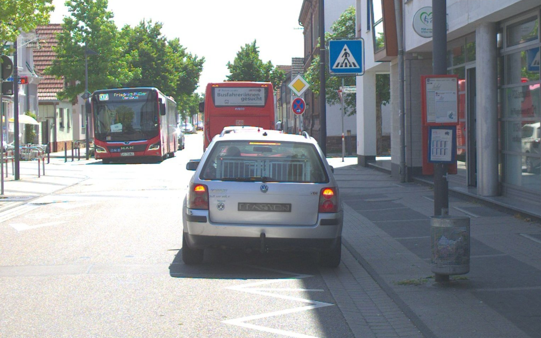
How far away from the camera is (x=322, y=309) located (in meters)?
10.2

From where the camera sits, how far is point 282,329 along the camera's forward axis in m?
9.23

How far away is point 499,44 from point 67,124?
170ft

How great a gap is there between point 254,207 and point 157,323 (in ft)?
9.94

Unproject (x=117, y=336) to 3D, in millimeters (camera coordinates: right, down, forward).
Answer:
(-1098, 1192, 8726)

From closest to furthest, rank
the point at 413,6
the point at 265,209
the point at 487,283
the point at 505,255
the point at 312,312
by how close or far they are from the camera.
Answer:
the point at 312,312
the point at 487,283
the point at 265,209
the point at 505,255
the point at 413,6

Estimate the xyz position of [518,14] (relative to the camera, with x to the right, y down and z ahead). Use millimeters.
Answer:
(4000, -2467, 19594)

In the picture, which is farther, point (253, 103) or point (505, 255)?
point (253, 103)

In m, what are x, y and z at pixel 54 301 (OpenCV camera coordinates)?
(-1.85, 1.14, 10.45)

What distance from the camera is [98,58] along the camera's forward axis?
65.0 meters

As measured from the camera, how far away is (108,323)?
9.31 metres

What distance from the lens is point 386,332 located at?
367 inches

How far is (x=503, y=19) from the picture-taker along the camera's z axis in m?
20.5

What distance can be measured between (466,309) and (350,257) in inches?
135

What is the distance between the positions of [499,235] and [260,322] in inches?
286

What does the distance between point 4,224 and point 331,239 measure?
28.3 feet

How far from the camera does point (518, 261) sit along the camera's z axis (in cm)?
1338

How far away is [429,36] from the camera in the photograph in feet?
90.9

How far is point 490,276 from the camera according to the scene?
39.6 feet

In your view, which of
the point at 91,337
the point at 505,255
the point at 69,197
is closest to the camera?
the point at 91,337

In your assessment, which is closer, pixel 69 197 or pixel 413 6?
pixel 69 197

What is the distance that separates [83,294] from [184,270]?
219 centimetres

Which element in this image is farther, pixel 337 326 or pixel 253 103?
pixel 253 103
